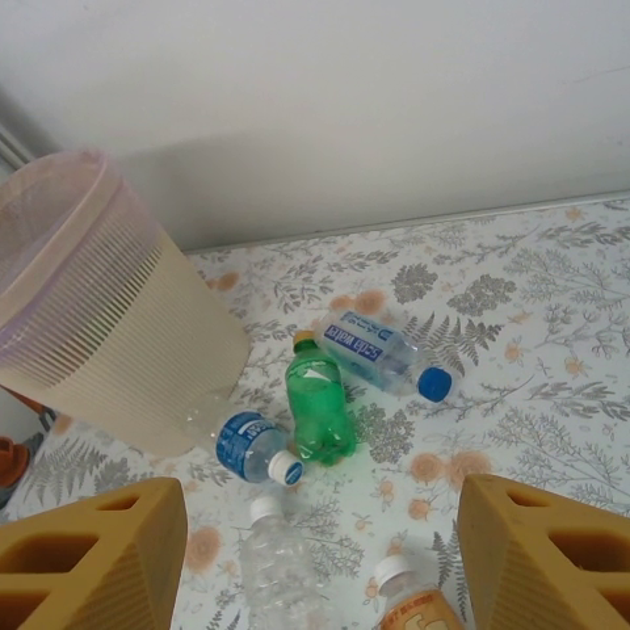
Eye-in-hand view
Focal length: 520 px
Prompt: For someone being photographed and looking back at this camera, is the blue cap at column 436, row 381 on their right or left?
Response: Left.

Prompt: If the arm must approach the white cap at column 284, row 466 from the side without crossing over the blue cap at column 436, row 381 in the image, should it come from the left or right?
Response: Left.

